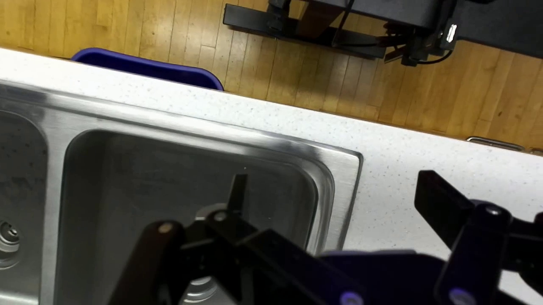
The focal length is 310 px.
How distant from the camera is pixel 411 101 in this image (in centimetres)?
128.0

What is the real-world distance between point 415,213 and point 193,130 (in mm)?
337

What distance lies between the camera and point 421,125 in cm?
129.8

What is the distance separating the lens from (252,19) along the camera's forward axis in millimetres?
1183

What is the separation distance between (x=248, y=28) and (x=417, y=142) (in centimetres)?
93.1

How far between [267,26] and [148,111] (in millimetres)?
892

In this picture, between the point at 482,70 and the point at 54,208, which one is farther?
the point at 482,70

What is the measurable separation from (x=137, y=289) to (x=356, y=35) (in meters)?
1.270

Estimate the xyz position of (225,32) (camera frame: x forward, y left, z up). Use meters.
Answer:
(1.247, 0.192, 0.483)

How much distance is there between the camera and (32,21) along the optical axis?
123.6 cm

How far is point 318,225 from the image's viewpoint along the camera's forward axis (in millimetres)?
431

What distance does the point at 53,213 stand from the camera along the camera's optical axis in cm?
43.9

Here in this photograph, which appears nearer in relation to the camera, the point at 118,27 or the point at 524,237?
the point at 524,237

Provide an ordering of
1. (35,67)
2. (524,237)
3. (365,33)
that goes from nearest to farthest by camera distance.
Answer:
(524,237) → (35,67) → (365,33)

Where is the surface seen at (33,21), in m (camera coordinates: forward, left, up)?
(1.236, 0.951, 0.524)

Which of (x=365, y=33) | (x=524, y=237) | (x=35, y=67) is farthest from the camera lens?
(x=365, y=33)

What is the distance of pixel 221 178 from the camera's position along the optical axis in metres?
0.552

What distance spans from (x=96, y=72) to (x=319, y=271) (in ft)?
1.436

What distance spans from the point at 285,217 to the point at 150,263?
46.5 cm

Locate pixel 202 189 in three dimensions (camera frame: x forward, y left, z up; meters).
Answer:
(0.557, 0.126, -0.065)

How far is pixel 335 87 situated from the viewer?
1280 mm

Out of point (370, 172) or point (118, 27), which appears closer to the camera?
point (370, 172)

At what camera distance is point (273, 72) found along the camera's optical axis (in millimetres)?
1274
